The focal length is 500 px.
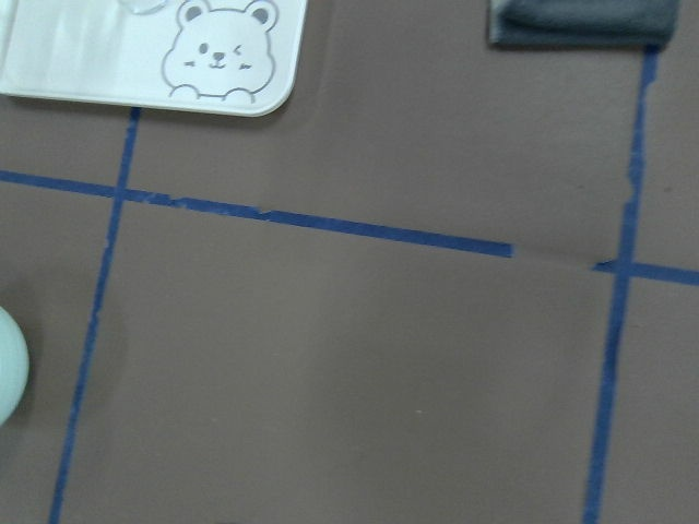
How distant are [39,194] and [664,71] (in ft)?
1.683

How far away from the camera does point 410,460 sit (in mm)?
358

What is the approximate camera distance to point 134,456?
405mm

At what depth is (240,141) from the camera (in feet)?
1.360

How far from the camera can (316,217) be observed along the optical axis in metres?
0.393

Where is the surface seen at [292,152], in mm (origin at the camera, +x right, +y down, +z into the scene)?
(-47, -86, 404)

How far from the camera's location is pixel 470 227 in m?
0.367

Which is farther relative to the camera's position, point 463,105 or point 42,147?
point 42,147

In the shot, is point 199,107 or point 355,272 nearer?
point 355,272

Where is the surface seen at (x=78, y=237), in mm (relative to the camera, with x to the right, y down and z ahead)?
(-237, -20, 439)

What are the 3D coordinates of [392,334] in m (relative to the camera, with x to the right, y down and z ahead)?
(0.031, 0.055, 0.371)

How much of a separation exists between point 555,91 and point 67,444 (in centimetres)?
47.6

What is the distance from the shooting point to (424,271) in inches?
14.58

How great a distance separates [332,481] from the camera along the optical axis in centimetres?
36.8

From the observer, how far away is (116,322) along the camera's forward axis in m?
0.422

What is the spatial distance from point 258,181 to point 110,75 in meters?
0.175

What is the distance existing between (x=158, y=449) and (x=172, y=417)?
2.7cm

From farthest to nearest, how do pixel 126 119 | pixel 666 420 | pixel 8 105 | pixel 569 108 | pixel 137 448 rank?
1. pixel 8 105
2. pixel 126 119
3. pixel 137 448
4. pixel 569 108
5. pixel 666 420

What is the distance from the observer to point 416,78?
0.388 meters

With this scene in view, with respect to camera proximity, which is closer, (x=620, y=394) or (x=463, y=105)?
(x=620, y=394)

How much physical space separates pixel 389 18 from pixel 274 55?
97mm

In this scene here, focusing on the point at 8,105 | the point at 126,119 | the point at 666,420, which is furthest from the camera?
the point at 8,105

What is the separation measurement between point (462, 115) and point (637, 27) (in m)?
0.128
